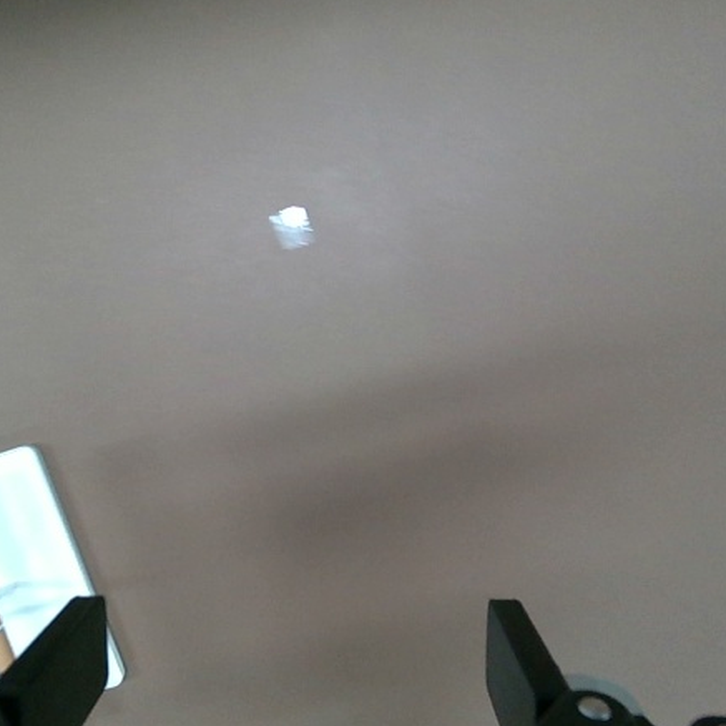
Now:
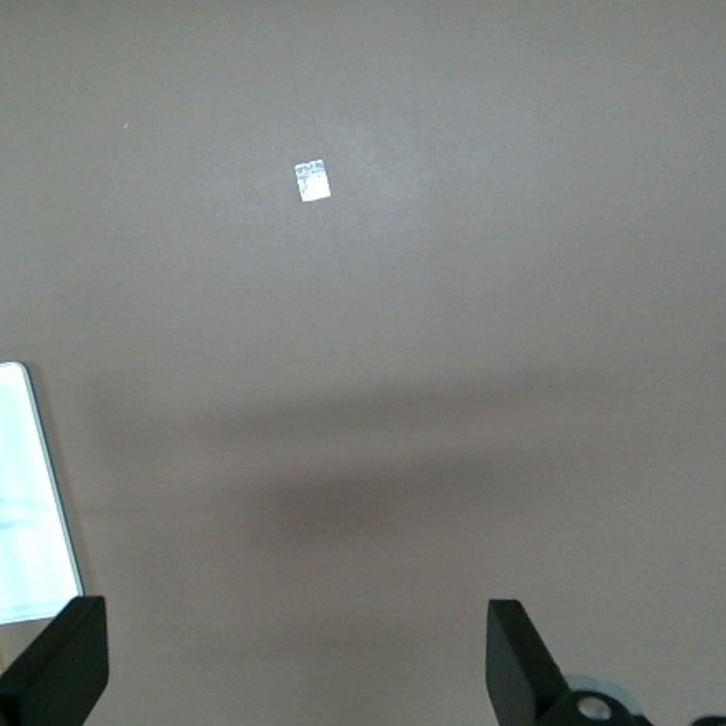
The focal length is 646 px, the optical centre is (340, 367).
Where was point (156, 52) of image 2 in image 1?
[121, 126]
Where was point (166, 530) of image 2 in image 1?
[197, 591]
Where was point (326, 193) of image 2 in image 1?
[305, 238]
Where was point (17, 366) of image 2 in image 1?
[28, 448]
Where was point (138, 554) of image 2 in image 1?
[172, 618]
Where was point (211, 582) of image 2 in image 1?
[249, 635]
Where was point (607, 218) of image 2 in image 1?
[585, 222]
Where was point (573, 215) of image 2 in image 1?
[551, 223]
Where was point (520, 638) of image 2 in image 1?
on the gripper
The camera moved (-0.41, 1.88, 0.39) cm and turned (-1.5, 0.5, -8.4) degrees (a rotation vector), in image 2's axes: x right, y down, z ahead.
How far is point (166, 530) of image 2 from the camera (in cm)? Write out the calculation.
Same point in image 1: (197, 591)
Lens distortion: small
Without the rotation = (197, 591) rotated by (1.5, -0.5, 8.4) degrees = (162, 549)
Shift in y = 549 - 530 = 19 px
Pixels from centre = 549 - 367 = 182 px
Depth = (focal length · move down - pixels from centre · move ahead) / shift = (646 · 1.88 - 182 · 0.39) / 19 = (1214.48 - 70.98) / 19 = 1143.5 / 19 = 60.2 cm
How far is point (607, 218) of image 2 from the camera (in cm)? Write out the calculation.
Same point in image 1: (585, 222)
Lens distortion: small
Without the rotation = (585, 222) rotated by (1.5, -0.5, 8.4) degrees = (600, 242)
Shift in y = 242 - 218 = 24 px
Pixels from centre = 242 - 367 = -125 px
Depth = (focal length · move down - pixels from centre · move ahead) / shift = (646 · 1.88 - (-125) · 0.39) / 24 = (1214.48 - (-48.75)) / 24 = 1263.23 / 24 = 52.6 cm
